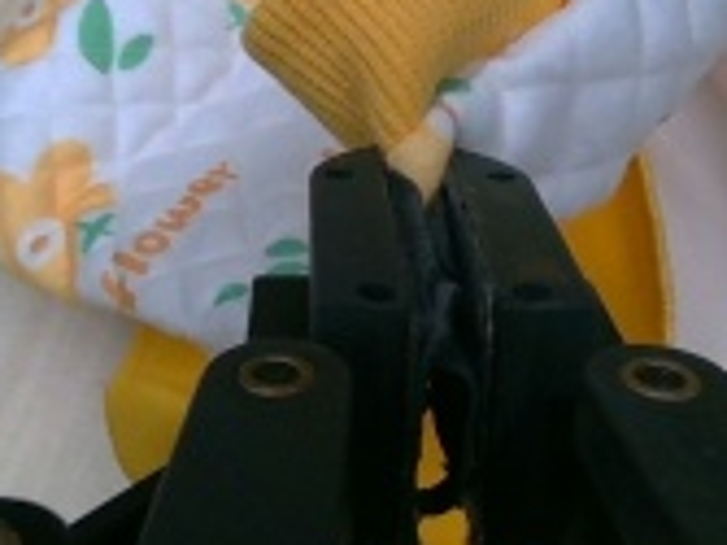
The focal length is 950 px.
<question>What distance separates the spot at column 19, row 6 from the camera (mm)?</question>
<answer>212mm</answer>
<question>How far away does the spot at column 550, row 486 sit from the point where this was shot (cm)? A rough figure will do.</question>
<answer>8cm</answer>
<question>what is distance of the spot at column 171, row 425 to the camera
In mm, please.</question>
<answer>176mm</answer>
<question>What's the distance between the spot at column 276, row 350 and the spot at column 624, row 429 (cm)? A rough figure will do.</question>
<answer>3cm</answer>
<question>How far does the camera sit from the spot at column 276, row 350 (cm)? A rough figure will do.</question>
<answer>7cm</answer>
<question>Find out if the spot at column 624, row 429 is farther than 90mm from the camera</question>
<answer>no</answer>
